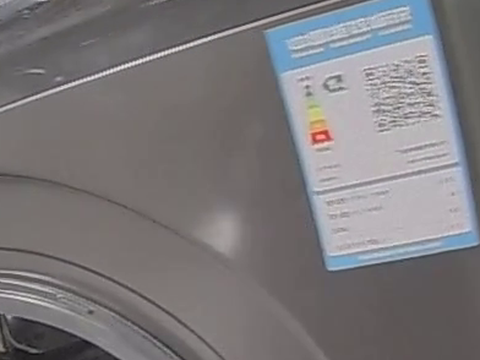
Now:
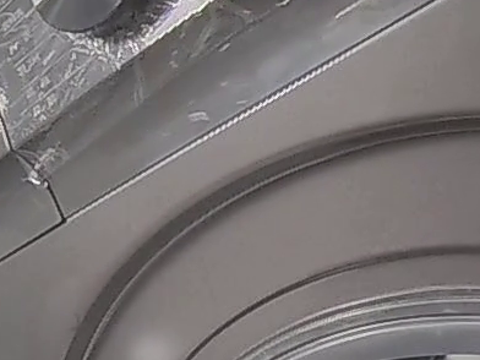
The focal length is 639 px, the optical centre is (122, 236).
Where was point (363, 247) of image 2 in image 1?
out of view
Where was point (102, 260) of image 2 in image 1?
out of view
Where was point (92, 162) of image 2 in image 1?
out of view
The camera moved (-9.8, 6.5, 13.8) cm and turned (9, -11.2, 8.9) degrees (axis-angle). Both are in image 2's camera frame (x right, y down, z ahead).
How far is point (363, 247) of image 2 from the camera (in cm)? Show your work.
Match in image 1: out of view, so can't triangulate
Depth by eye ≈ 24.2 cm
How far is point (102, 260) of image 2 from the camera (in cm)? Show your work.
Match in image 1: out of view, so can't triangulate
Depth by eye ≈ 29.6 cm
